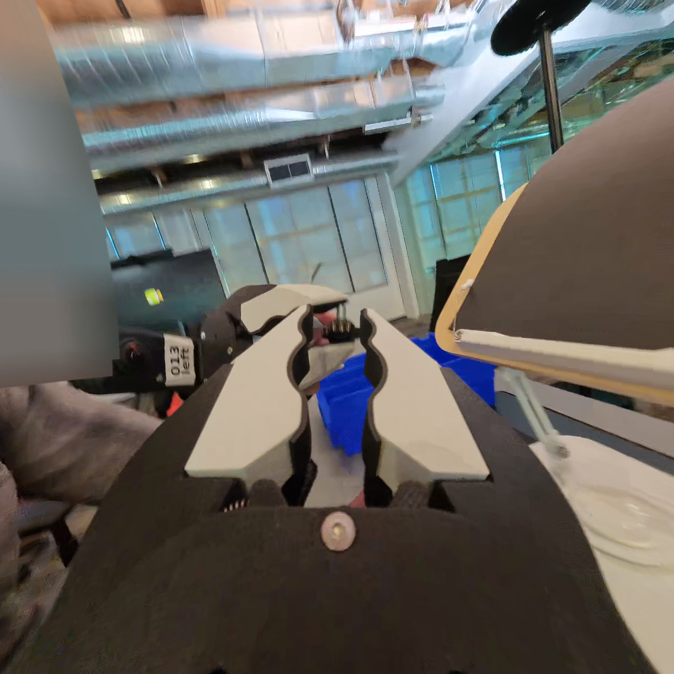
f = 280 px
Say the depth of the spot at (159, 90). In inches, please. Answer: 89.3in or so.
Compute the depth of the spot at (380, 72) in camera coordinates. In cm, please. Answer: 309.3cm from the camera.
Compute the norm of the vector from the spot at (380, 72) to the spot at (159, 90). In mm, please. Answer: approx 2257mm
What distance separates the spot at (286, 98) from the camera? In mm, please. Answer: Estimated at 2914mm.
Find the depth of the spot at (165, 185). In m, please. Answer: Approximately 4.112m.
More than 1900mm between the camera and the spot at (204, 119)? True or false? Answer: true
